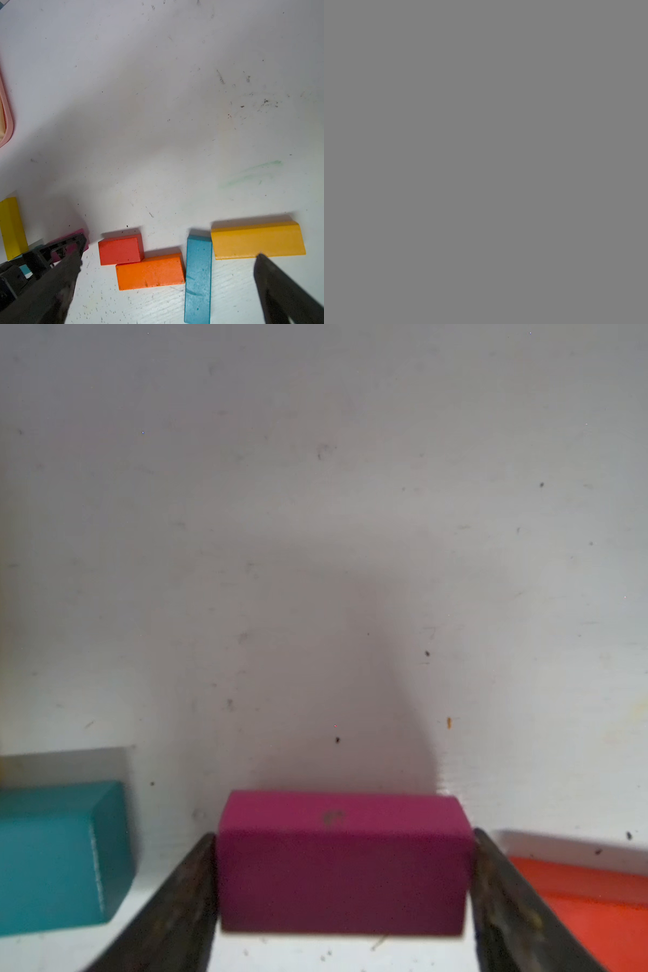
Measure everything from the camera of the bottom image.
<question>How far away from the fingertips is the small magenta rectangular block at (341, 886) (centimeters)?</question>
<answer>Approximately 1.3 cm.</answer>
